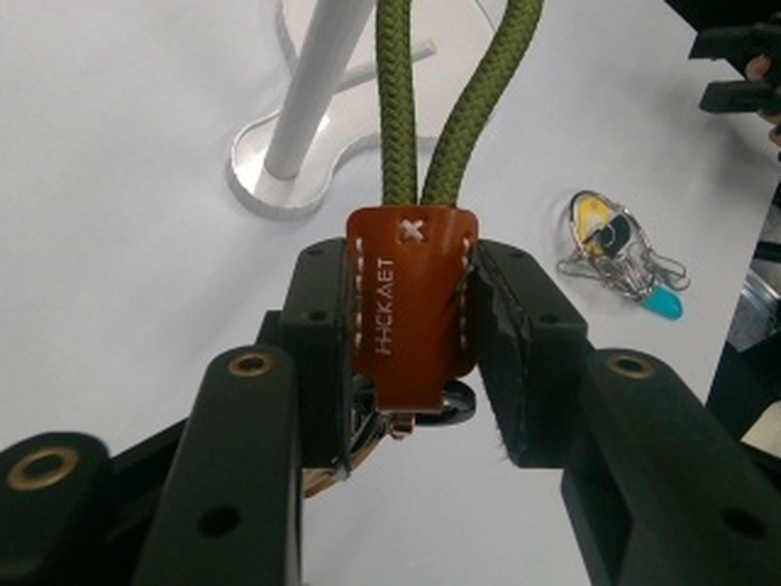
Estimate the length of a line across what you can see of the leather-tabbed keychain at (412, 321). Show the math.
Actual size ≈ 3.7 cm
Edges: (412, 206), (412, 411)
Size in the image = 411 - 206 = 205 px
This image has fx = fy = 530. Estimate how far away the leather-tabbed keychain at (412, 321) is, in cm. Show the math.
Depth = focal length · actual size / size in the image = 530 · 3.7 / 205 = 9.6 cm
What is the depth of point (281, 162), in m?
0.283
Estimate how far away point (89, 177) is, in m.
0.271
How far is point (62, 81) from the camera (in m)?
0.279
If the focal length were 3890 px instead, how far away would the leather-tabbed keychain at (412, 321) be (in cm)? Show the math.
Depth = focal length · actual size / size in the image = 3890 · 3.7 / 205 = 70.2 cm
